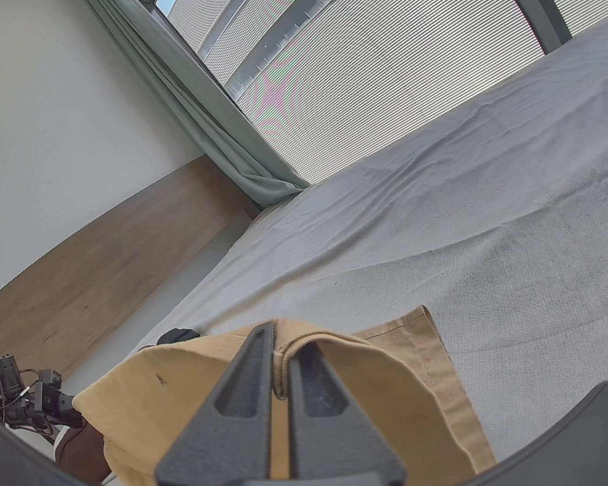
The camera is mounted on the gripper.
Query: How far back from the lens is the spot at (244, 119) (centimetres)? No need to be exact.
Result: 100 cm
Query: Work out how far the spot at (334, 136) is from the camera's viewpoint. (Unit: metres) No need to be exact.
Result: 1.01 m
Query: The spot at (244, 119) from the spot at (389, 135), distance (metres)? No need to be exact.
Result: 0.68 m
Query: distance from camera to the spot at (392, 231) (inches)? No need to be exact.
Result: 16 in
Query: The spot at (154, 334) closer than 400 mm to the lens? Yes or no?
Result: No
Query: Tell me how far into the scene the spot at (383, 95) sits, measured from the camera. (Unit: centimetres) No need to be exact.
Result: 83 cm
